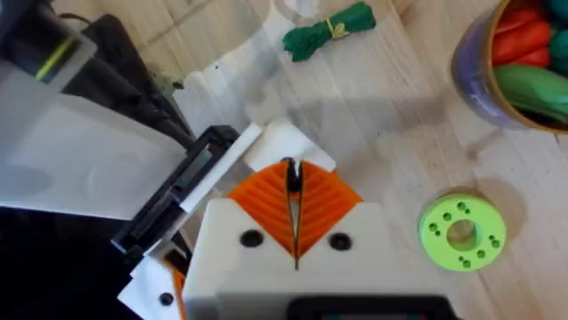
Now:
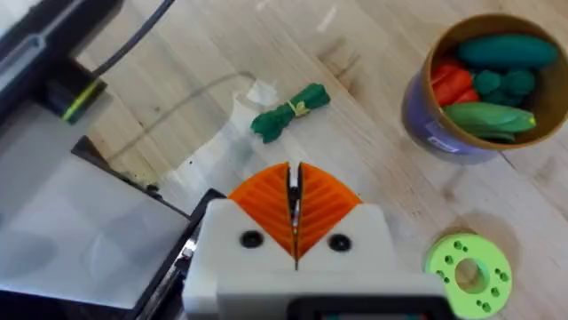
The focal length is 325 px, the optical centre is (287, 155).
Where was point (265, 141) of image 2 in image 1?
[294, 60]
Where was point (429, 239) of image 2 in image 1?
[435, 193]
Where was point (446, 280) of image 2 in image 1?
[437, 233]
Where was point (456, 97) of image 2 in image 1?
[521, 55]
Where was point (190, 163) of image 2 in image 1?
[216, 67]
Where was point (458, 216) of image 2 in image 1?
[474, 178]
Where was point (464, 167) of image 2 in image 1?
[501, 130]
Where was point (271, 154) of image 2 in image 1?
[298, 74]
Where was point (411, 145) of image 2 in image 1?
[451, 94]
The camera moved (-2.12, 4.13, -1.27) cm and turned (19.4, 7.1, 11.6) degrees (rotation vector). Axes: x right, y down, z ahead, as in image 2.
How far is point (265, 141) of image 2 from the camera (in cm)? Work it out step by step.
Match in image 1: (294, 60)
Lens distortion: small
Corrected for the turn = (294, 60) rotated by (-19.4, -7.1, -11.6) degrees = (246, 176)
Shift in y = 176 − 141 = 35 px
Pixels from centre = 176 − 155 = 21 px
Depth = (focal length × move down − pixels from centre × move ahead) / shift = (325 × 4.13 − 21 × (-1.27)) / 35 = (1342.25 − (-26.67)) / 35 = 1368.92 / 35 = 39.1 cm
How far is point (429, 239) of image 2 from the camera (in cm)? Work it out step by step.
Match in image 1: (435, 193)
Lens distortion: small
Corrected for the turn = (435, 193) rotated by (-19.4, -7.1, -11.6) degrees = (415, 279)
Shift in y = 279 − 239 = 40 px
Pixels from centre = 279 − 155 = 124 px
Depth = (focal length × move down − pixels from centre × move ahead) / shift = (325 × 4.13 − 124 × (-1.27)) / 40 = (1342.25 − (-157.48)) / 40 = 1499.73 / 40 = 37.5 cm
